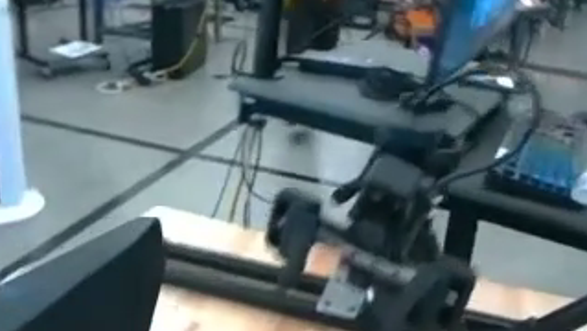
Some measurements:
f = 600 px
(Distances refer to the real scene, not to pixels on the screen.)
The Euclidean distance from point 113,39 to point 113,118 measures 1.54 meters.
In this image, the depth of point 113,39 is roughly 4.78 meters.
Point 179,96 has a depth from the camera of 3.92 meters.
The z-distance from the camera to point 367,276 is 0.55 meters.
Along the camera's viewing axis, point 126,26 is 4.74 meters out.
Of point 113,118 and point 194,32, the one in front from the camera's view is point 113,118.
